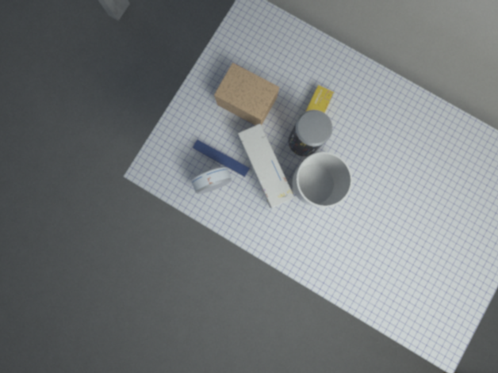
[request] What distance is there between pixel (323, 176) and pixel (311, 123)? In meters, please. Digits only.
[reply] 0.151
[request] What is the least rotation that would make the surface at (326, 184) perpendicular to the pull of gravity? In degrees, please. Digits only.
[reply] 0
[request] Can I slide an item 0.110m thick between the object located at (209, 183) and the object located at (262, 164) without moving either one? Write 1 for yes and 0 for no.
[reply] 0
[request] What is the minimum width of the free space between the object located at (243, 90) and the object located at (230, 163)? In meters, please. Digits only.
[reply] 0.097
